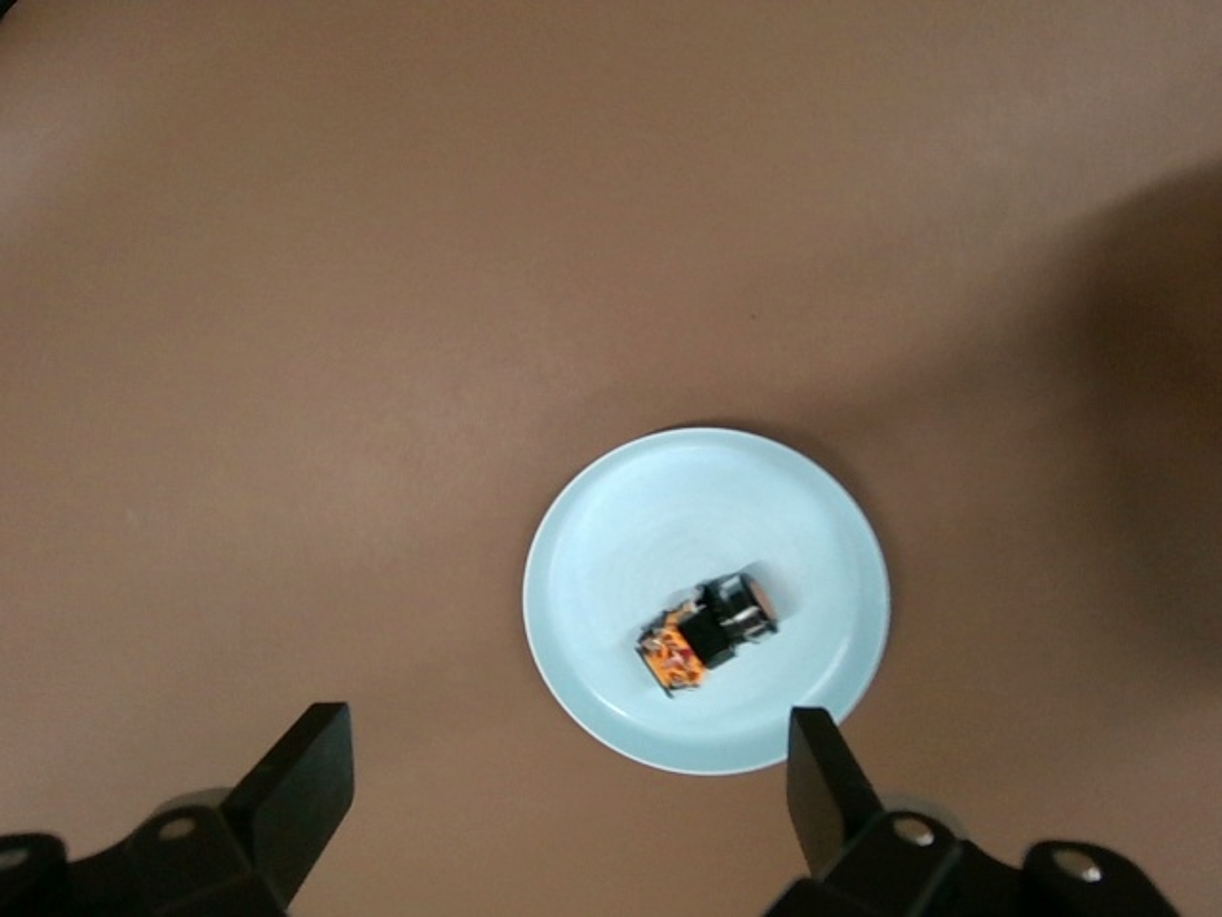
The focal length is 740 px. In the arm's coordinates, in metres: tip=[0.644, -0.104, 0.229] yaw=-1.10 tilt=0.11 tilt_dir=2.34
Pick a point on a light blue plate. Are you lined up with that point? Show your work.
Light blue plate: at (680, 507)
Spot straight below the gripper: (645, 531)
Error right in the picture ~ 0.019 m
Error up in the picture ~ 0.013 m
Picture right, in the arm's axes = (cos(yaw), sin(yaw)) = (cos(-1.10), sin(-1.10)) = (0.454, -0.891)
Picture up, in the arm's axes = (-sin(yaw), cos(yaw)) = (0.891, 0.454)
Move = error right * picture right + error up * picture up = 0.019 * (0.454, -0.891) + 0.013 * (0.891, 0.454) = (0.020, -0.011) m
Target = tip + move = (0.644, -0.104) + (0.020, -0.011) = (0.664, -0.115) m
Length of the move = sqrt(0.020**2 + (-0.011)**2) = 0.023 m
Lined up (within 0.02 m)? 0.023 >= 0.02, so no
